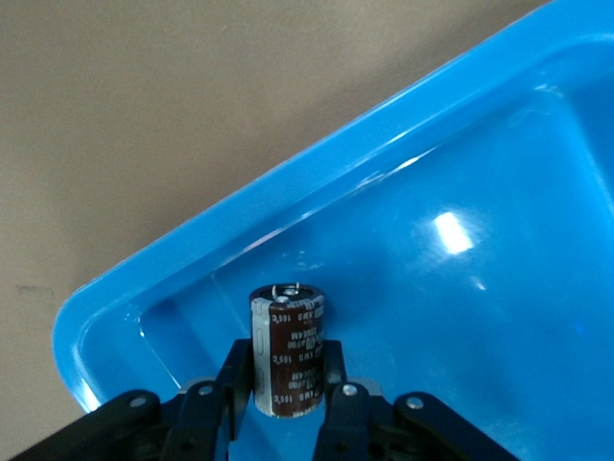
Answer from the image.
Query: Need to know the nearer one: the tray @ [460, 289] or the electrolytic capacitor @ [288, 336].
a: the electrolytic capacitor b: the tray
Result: a
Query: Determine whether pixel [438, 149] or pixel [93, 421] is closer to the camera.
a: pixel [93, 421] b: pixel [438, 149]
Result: a
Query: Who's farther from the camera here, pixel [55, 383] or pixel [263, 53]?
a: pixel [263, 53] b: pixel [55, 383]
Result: b
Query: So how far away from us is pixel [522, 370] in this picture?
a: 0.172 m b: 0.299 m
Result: a
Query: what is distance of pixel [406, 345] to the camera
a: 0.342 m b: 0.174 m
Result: b
